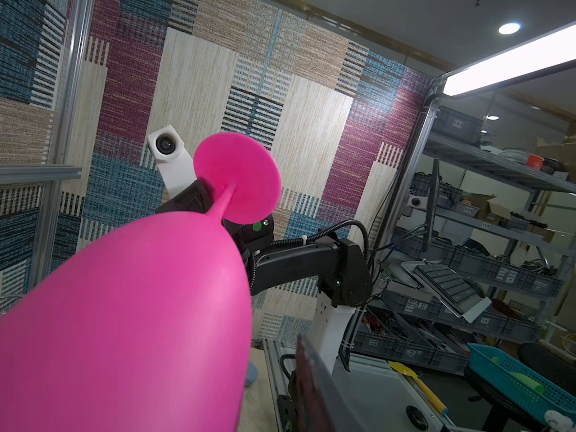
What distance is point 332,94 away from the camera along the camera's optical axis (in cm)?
72.9

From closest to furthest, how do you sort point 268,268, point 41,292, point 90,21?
point 41,292, point 268,268, point 90,21

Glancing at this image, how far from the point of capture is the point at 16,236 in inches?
21.13

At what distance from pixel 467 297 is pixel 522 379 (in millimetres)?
936

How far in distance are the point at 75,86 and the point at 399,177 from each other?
0.98 m

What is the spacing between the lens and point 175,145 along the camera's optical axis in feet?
0.86

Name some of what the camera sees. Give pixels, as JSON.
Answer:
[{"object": "bowl", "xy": [109, 318]}]

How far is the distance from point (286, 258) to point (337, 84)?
1.806 ft

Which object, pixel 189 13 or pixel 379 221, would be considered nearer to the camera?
pixel 189 13

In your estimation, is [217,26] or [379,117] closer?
[217,26]

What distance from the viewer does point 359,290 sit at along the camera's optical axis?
1.648 feet

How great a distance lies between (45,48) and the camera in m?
0.48

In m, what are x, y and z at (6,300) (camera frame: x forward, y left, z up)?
(0.552, 0.748, -0.214)

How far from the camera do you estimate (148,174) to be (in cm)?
65.8

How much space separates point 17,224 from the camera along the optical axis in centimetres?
53.1

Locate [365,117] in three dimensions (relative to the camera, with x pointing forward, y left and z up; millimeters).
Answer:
(774, -231, 284)

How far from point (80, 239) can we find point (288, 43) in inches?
31.69

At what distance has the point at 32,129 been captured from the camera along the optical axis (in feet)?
1.65
